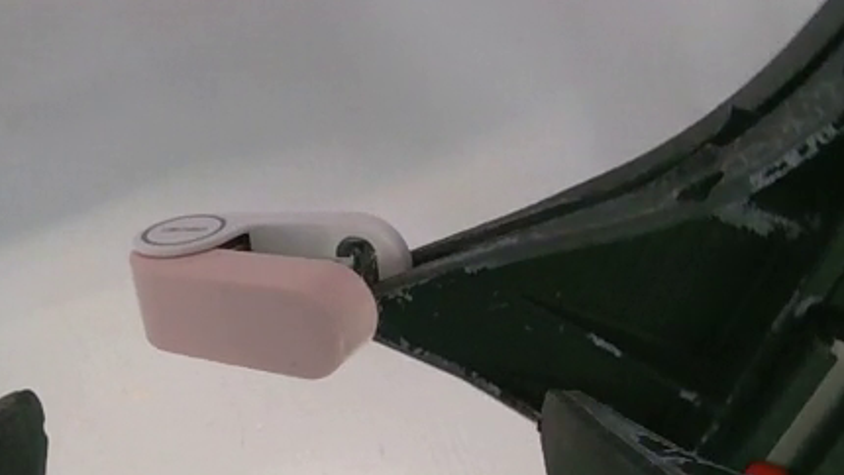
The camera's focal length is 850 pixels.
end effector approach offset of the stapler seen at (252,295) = 1.5 inches.
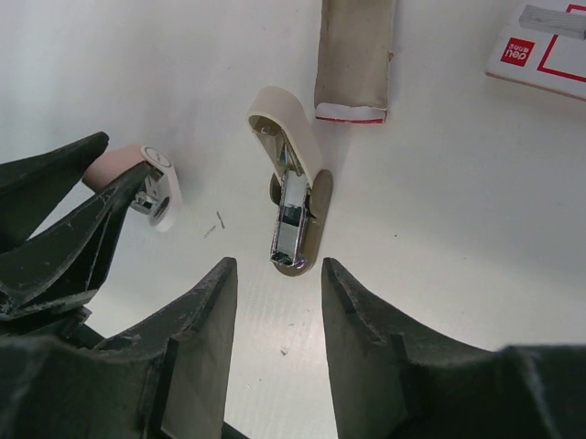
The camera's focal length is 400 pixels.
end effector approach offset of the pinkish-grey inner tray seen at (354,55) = 4.9 inches.
